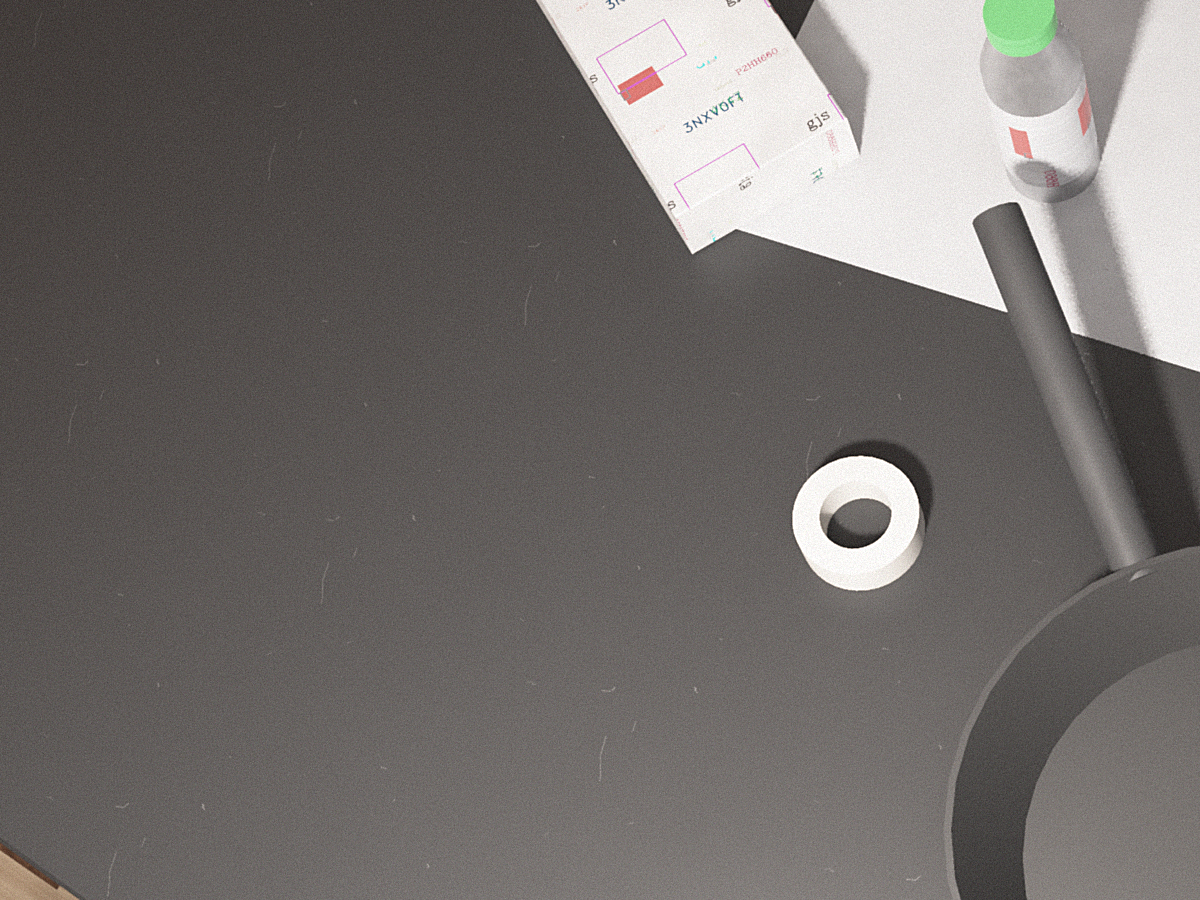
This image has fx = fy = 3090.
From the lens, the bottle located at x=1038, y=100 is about one hundred thirty-two centimetres away.
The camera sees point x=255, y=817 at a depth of one hundred thirty-seven centimetres.
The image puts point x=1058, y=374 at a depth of one hundred thirty centimetres.
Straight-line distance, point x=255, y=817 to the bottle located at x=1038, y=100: forty-six centimetres.
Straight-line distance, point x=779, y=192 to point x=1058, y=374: nineteen centimetres.
